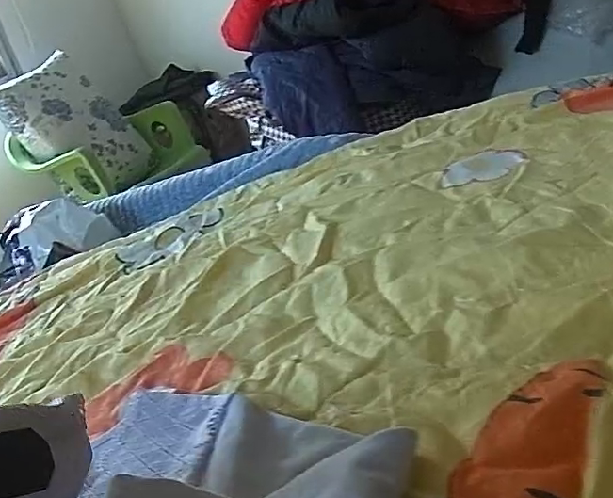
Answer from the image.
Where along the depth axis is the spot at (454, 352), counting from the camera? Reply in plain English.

Maybe 0.27 m.

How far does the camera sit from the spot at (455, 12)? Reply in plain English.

Approximately 1.46 m.

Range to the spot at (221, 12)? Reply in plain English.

Depth: 2.51 m.

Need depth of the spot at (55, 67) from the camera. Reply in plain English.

It's 2.22 m away.

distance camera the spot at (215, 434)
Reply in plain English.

Around 0.27 m.

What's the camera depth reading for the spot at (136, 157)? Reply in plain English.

About 2.25 m.

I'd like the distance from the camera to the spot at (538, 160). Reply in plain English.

Depth: 0.45 m.

